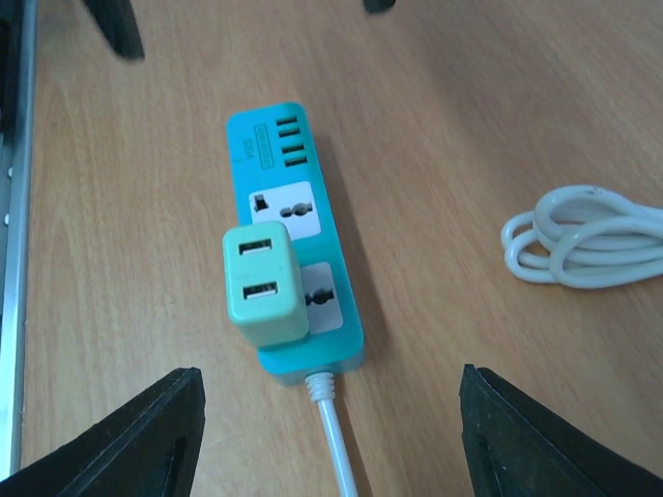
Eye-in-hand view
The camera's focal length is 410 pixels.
With one ping from a sonar on the camera, would it pick up the echo off the power strip before the one off the green USB charger? no
A graduated filter darkens the photo progressively toward its top edge. Which of the power strip or the green USB charger gets darkened more? the power strip
